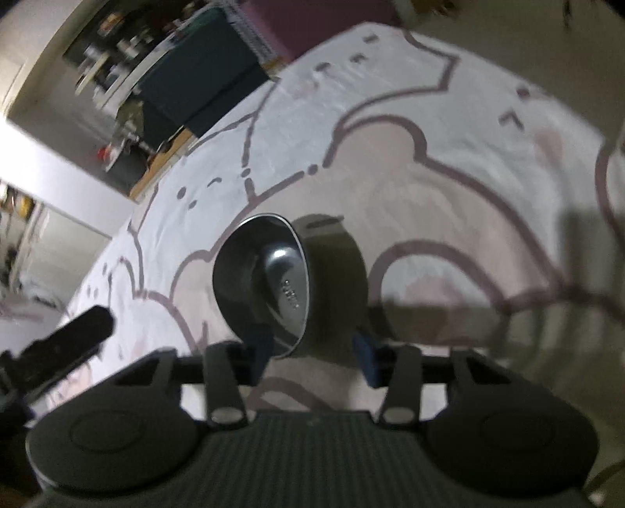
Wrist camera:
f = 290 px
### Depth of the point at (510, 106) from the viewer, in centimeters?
19.7 centimeters.

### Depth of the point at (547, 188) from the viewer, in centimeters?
16.4 centimeters.

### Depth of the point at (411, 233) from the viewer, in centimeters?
21.3 centimeters.

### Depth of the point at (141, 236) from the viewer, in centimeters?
43.4 centimeters.

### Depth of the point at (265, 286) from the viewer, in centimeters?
25.1 centimeters.

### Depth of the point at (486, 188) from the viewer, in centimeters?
19.1 centimeters.

